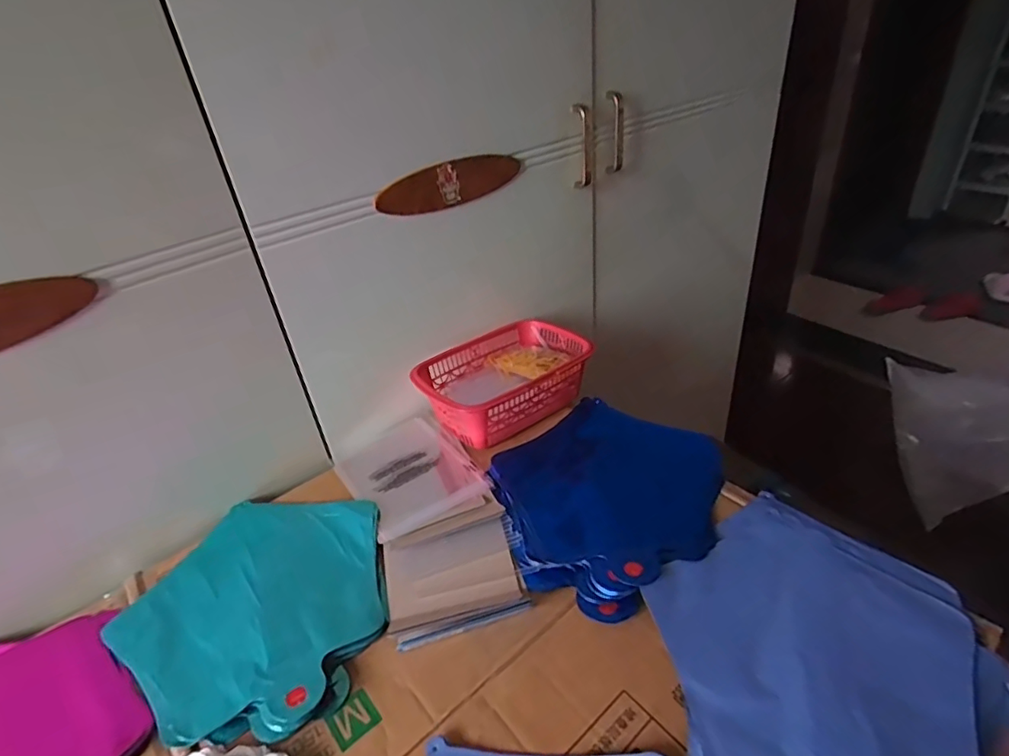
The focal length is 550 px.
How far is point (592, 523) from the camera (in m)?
0.579
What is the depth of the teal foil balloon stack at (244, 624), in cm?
50.4
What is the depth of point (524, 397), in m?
0.676
